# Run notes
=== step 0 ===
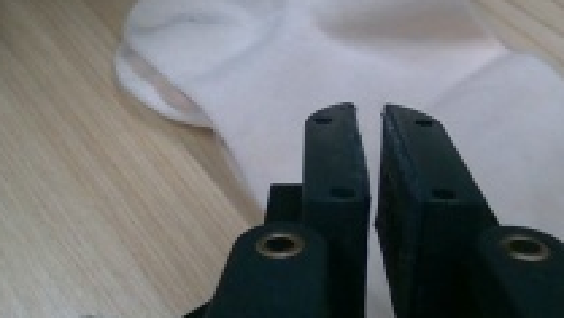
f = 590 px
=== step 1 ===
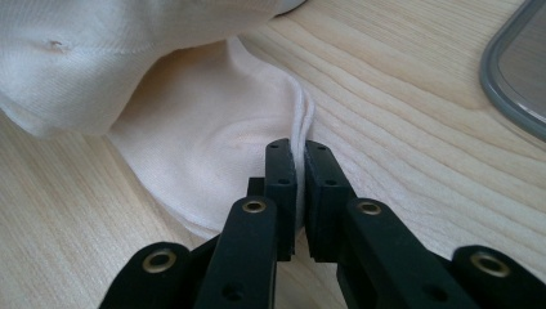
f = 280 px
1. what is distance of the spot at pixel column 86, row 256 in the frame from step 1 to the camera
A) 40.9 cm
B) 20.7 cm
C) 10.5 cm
C
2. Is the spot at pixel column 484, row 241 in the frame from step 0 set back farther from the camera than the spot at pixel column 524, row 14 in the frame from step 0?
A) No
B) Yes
A
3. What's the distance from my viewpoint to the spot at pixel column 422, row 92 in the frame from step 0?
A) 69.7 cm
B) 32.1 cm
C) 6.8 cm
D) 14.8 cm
D
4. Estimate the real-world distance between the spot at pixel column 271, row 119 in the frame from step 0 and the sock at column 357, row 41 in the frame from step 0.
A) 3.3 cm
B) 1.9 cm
A
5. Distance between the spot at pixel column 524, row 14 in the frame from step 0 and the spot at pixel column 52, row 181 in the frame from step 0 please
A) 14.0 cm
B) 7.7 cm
A
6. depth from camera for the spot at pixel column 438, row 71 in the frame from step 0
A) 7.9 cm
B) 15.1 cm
B
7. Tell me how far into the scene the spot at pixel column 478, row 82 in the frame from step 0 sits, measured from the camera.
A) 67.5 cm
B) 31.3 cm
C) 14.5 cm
C
